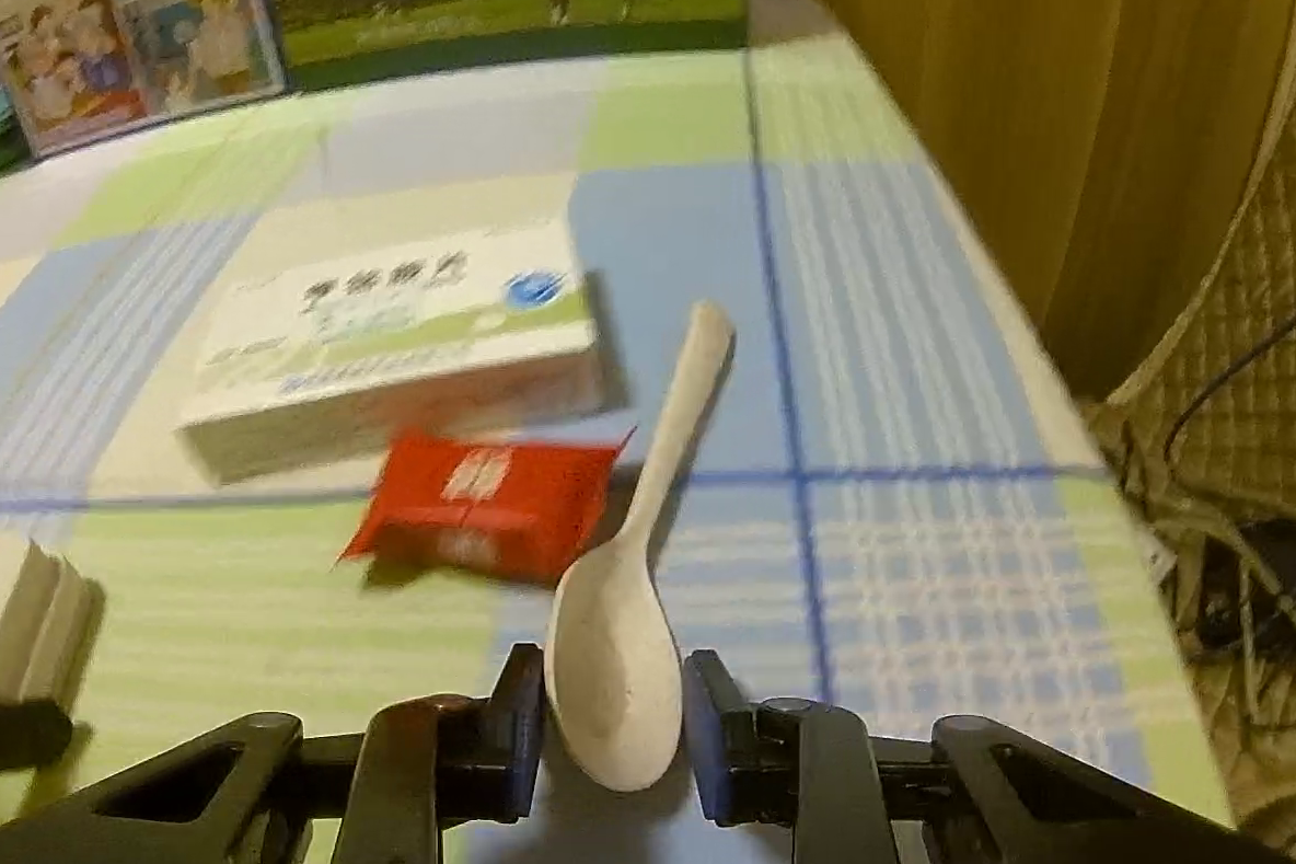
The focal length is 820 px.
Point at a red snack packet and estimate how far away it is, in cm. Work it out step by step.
Position in the image: (490, 507)
Endpoints: (377, 487), (599, 514)
Size in pixels = sqrt((599 - 377)^2 + (514 - 487)^2) = 224 px
Real size: about 5.6 cm
Distance from the camera = focal length * real size / size in pixels = 820 * 5.6 / 224 = 20.5 cm
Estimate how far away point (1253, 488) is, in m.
0.529
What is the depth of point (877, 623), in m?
0.181
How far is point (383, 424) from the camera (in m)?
0.224
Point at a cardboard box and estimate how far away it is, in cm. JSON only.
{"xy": [472, 329], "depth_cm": 22.4}
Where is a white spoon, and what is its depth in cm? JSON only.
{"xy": [612, 670], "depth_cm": 15.6}
